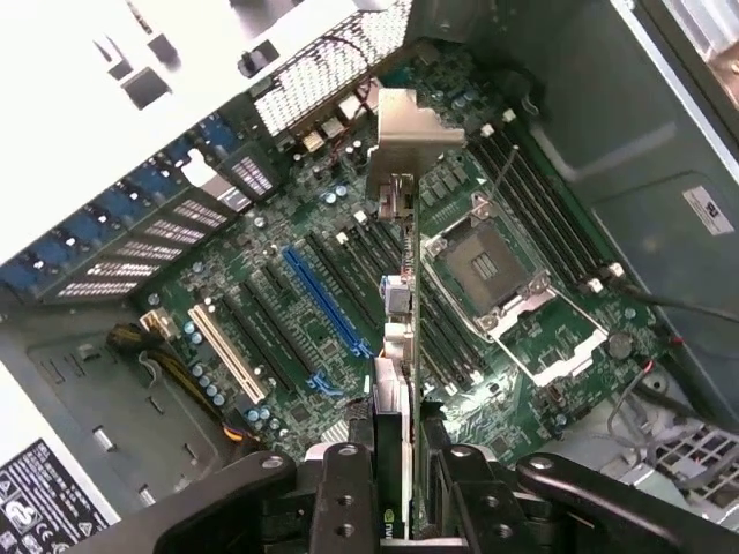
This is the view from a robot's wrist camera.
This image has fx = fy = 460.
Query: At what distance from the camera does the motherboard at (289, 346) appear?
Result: Somewhere near 34.1 centimeters.
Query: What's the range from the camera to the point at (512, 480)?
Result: Depth: 10.2 centimeters.
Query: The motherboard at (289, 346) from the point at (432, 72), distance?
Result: About 23.9 centimeters, straight-line.
